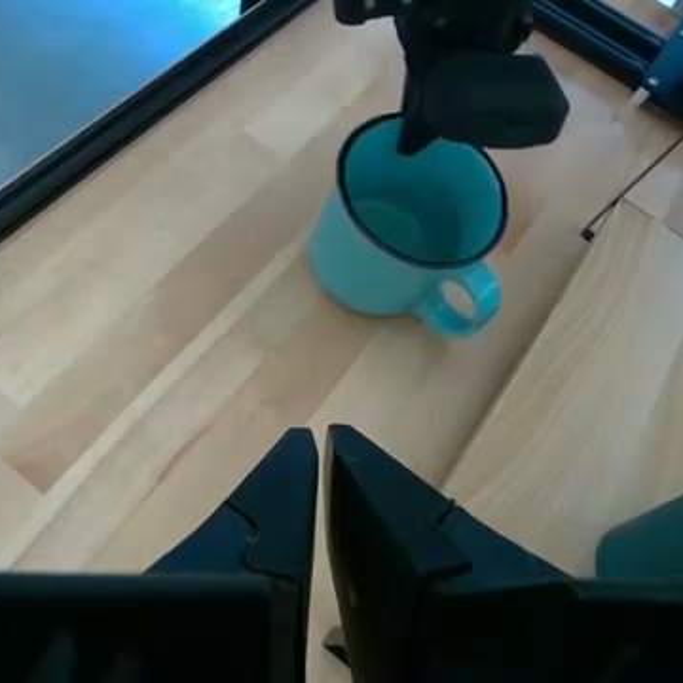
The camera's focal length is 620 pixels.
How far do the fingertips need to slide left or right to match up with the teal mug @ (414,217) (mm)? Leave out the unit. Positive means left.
-95

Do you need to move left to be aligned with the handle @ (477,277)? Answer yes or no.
No

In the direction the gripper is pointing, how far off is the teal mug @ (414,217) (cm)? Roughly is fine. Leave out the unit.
35

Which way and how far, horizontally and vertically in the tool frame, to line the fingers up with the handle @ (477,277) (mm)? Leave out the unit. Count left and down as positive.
-121, 34

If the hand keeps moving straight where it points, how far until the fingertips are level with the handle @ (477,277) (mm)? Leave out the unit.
278

